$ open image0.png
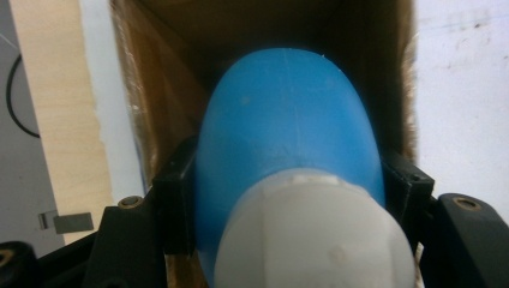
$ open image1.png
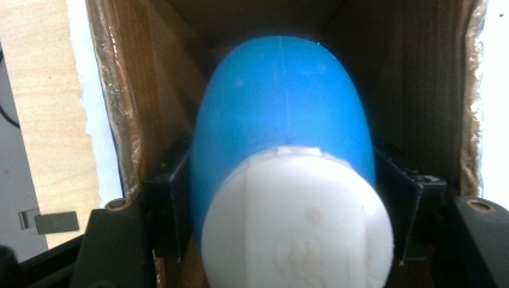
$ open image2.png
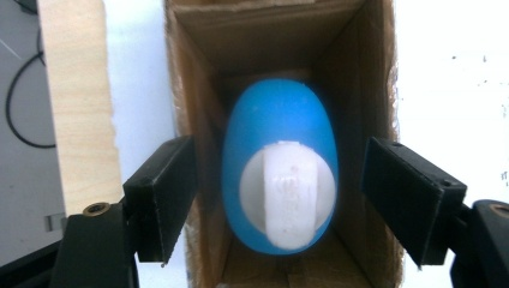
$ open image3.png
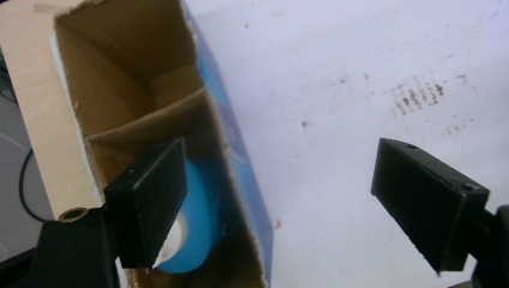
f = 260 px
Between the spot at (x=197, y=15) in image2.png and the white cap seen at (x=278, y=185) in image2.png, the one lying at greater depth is the spot at (x=197, y=15) in image2.png.
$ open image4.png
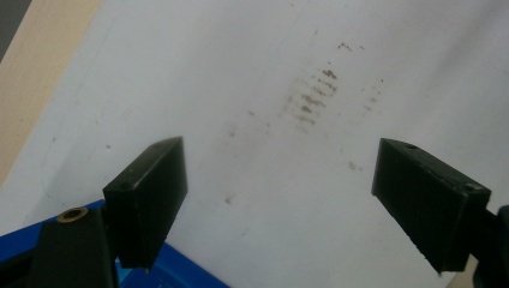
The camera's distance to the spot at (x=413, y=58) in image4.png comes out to 275 mm.
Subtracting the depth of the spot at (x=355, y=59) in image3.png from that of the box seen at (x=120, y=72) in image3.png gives -64 mm.
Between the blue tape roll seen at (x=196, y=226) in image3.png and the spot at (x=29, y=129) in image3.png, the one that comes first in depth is the blue tape roll seen at (x=196, y=226) in image3.png.
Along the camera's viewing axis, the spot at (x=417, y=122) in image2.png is 277 mm out.
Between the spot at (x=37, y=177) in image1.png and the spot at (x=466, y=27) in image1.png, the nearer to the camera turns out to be the spot at (x=466, y=27) in image1.png.
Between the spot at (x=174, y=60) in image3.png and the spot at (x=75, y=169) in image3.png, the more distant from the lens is the spot at (x=75, y=169) in image3.png.
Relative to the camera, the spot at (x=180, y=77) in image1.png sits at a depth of 126 mm.
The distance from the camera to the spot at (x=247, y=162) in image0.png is 72 mm.
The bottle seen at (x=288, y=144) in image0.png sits 72 mm from the camera.
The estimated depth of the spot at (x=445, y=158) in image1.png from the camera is 68 mm.
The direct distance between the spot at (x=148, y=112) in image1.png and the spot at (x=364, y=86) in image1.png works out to 103 mm.
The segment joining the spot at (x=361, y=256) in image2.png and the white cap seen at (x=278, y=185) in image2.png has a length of 97 mm.
